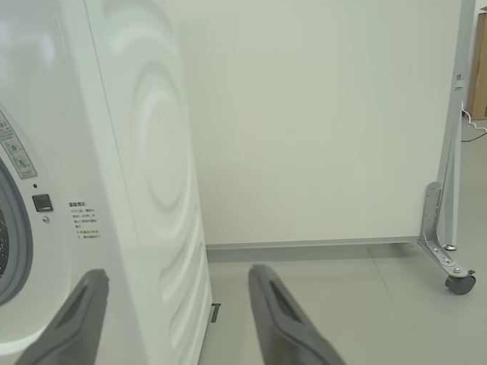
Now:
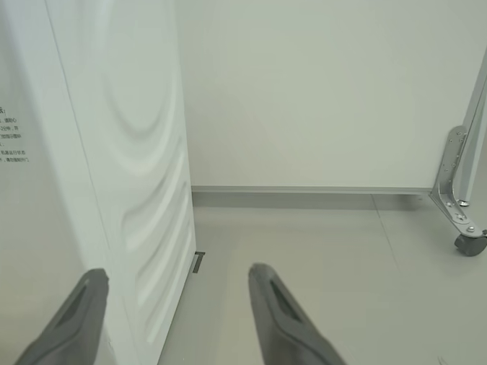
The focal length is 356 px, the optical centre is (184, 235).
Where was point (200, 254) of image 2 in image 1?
[216, 305]
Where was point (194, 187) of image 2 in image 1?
[208, 246]
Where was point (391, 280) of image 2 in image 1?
[391, 320]
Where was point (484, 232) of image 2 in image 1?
[470, 272]
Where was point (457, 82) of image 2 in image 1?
[426, 146]
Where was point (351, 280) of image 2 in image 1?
[355, 323]
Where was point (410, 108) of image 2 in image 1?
[389, 169]
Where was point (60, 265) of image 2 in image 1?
[116, 314]
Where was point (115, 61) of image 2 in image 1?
[151, 159]
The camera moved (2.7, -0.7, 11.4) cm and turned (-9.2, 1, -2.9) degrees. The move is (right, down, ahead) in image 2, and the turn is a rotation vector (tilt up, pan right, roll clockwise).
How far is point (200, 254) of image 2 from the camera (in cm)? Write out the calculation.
Same point in image 1: (216, 305)
Lens distortion: small
With the camera's turn undone = (216, 305) rotated by (9.2, -1, 2.9) degrees = (207, 248)
Disparity in x = 207 − 200 = 7 px, too small to triangulate
Depth by eye ≈ 88.2 cm
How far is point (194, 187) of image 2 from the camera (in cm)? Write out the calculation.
Same point in image 1: (208, 246)
Lens distortion: small
With the camera's turn undone = (208, 246) rotated by (9.2, -1, 2.9) degrees = (203, 190)
Disparity in x = 203 − 194 = 9 px, too small to triangulate
Depth by eye ≈ 104.2 cm
